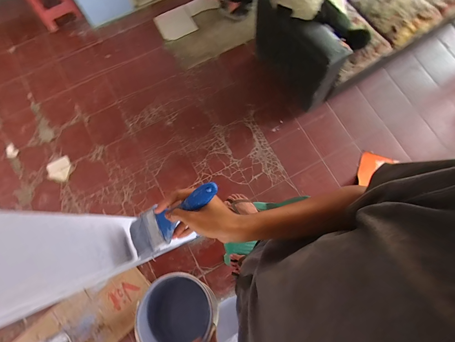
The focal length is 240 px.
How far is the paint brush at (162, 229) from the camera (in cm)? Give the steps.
Opposite edges: (133, 244), (217, 185)
Real span across the view ≈ 17.9 cm
Span in pixels = √((217 - 133)² + (244 - 185)²) = 103 px
Depth = focal length · real span / span in pixels = 240 · 17.9 / 103 = 41.7 cm
